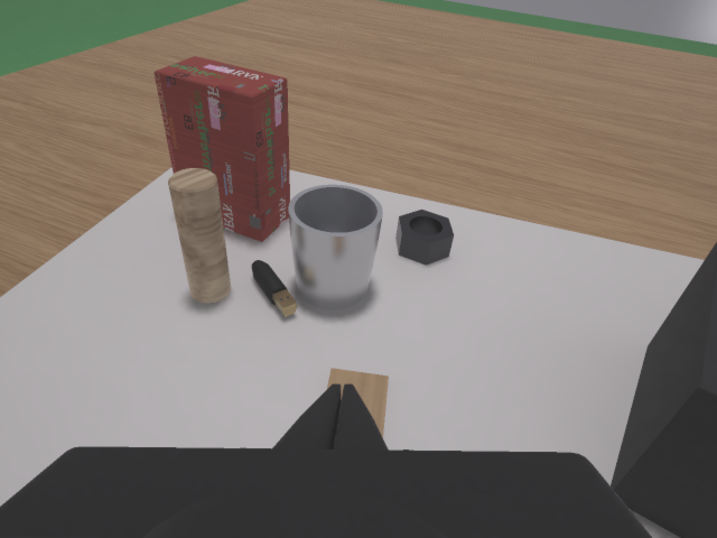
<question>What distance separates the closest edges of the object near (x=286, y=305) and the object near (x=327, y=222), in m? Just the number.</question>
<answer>0.007</answer>
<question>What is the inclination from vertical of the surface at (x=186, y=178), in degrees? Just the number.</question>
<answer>90</answer>
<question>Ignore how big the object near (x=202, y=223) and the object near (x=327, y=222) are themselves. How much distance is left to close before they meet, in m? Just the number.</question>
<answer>0.033</answer>
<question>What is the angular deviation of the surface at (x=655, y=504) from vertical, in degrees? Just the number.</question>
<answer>0</answer>
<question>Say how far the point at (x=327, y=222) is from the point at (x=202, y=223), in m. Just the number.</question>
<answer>0.073</answer>
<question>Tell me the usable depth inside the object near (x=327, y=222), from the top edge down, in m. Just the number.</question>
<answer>0.048</answer>
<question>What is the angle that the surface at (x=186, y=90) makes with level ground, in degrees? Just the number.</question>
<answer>90</answer>
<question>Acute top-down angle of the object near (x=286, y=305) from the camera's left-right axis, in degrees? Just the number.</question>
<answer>57</answer>
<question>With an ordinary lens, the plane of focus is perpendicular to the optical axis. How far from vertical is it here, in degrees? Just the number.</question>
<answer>40</answer>
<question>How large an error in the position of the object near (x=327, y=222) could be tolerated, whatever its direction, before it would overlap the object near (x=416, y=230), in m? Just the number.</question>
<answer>0.028</answer>
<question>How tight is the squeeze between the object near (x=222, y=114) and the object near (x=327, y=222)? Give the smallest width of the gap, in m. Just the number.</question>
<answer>0.034</answer>
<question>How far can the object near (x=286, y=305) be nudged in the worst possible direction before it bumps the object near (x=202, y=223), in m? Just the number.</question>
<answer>0.013</answer>
